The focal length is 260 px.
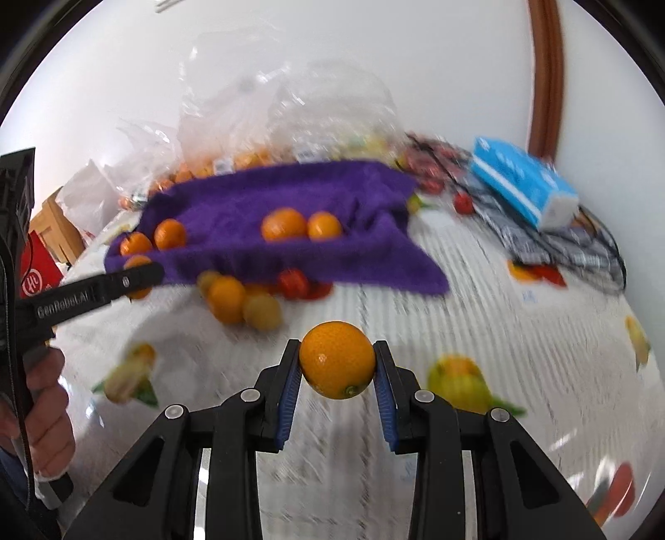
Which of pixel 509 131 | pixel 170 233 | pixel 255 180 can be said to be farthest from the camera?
pixel 509 131

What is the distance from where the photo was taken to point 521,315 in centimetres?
16.8

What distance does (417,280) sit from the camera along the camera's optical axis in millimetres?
197

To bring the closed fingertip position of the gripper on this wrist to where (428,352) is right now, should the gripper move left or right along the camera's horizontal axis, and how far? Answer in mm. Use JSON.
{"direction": "right", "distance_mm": 60}

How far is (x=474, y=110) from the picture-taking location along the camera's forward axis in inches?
15.33

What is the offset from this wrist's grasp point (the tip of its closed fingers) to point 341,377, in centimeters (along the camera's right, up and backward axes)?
(0.0, -0.1, 3.4)

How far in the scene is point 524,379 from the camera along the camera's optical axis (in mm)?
132

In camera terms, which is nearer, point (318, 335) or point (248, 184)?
point (318, 335)

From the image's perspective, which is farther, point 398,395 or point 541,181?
point 541,181

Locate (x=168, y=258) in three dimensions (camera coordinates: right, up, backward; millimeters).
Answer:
(-160, 23, -204)

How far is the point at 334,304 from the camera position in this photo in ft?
0.648

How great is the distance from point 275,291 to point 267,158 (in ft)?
0.995

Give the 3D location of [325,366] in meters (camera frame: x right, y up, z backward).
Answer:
(-0.005, -0.033, -0.097)

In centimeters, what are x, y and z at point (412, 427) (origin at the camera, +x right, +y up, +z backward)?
(2.3, -4.5, -6.7)

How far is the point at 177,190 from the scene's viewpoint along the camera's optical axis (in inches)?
13.49

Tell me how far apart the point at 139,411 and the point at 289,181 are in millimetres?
337

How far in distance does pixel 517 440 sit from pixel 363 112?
35.2 centimetres

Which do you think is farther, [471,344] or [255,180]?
[255,180]

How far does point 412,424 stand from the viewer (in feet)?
0.226

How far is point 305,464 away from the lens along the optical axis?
11.1 cm

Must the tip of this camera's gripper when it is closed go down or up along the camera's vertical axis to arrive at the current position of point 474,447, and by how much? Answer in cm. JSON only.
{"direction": "down", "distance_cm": 1.7}

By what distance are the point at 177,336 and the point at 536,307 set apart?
0.306m

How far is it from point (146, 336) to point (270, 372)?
172mm

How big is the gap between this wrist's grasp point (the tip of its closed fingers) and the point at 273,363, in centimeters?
5.8

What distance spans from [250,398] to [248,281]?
0.505 feet

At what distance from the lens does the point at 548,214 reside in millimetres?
215

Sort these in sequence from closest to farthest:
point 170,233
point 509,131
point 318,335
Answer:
point 318,335 < point 170,233 < point 509,131
